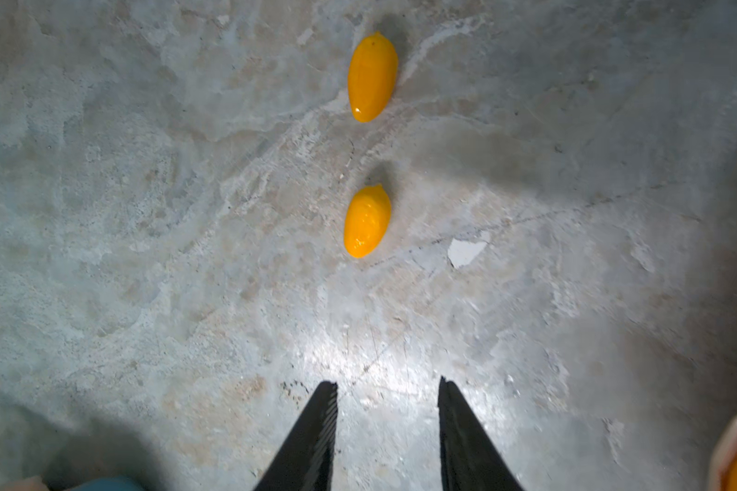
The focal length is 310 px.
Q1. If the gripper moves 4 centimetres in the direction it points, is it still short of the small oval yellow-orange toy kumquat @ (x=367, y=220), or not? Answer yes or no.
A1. yes

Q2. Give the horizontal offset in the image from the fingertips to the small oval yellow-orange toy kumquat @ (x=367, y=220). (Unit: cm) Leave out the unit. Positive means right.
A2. -0.7

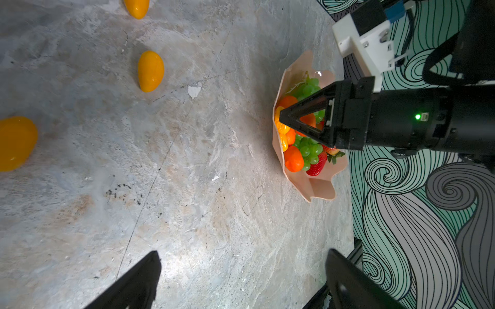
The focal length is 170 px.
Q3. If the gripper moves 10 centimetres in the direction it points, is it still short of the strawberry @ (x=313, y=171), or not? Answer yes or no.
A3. yes

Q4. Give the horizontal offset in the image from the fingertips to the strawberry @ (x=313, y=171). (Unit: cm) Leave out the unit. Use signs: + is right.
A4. 13.6

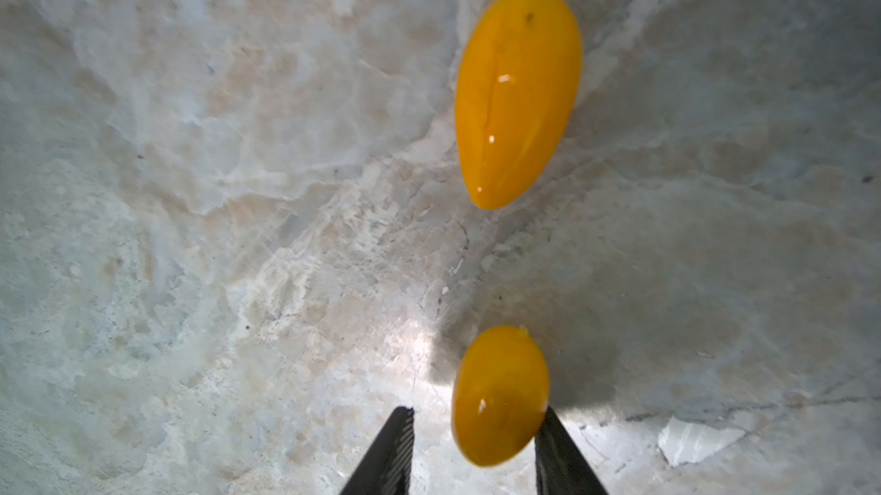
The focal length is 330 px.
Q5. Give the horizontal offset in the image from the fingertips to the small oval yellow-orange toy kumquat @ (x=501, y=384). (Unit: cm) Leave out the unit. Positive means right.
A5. 0.8

